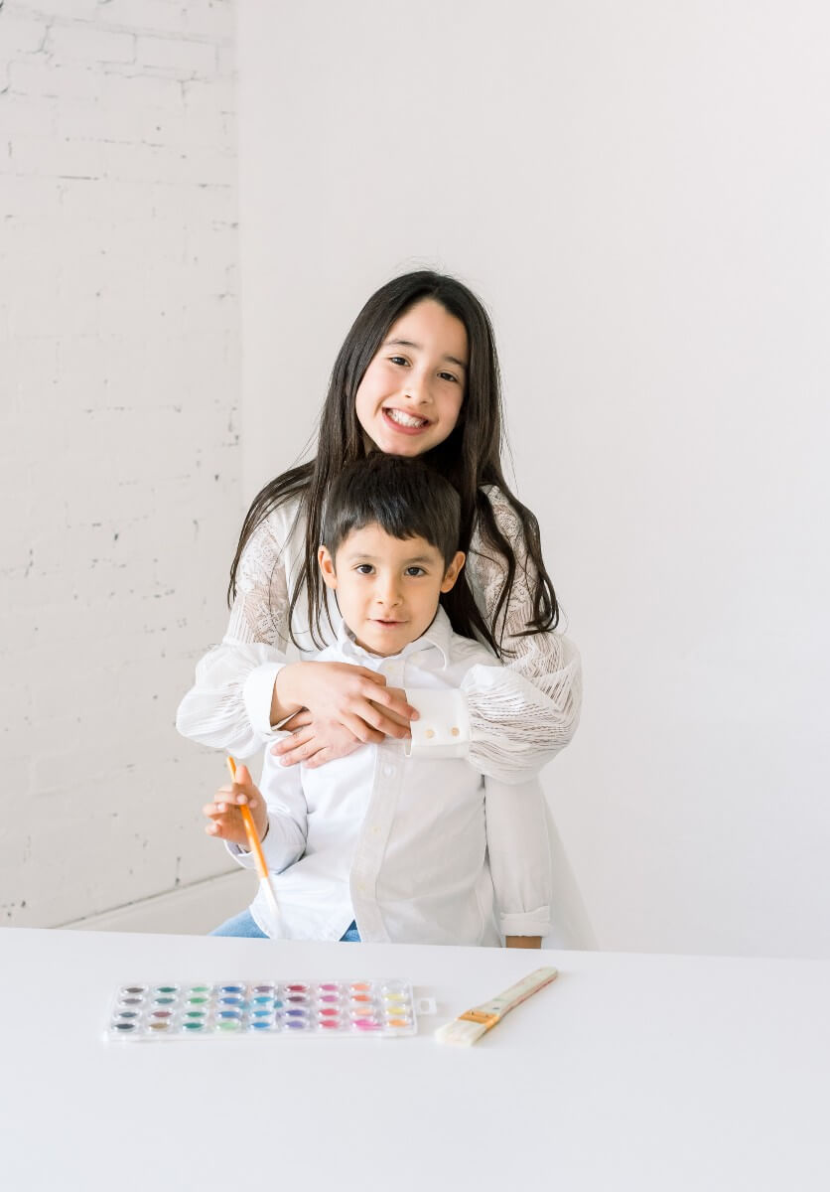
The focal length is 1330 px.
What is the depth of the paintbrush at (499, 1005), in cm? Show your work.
Opposite edges: (443, 1045), (557, 970)
Physical span across the view: about 10.1 cm
Span in pixels = sqrt((557 - 443)^2 + (1045 - 970)^2) = 136 px
Distance from the camera = focal length * physical span / span in pixels = 1330 * 10.1 / 136 = 98.8 cm
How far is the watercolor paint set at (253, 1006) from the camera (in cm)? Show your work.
Opposite edges: (111, 1012), (436, 1006)
Physical span across the view: about 24.2 cm
Span in pixels = sqrt((436 - 111)^2 + (1012 - 1006)^2) = 325 px
Distance from the camera = focal length * physical span / span in pixels = 1330 * 24.2 / 325 = 99.0 cm
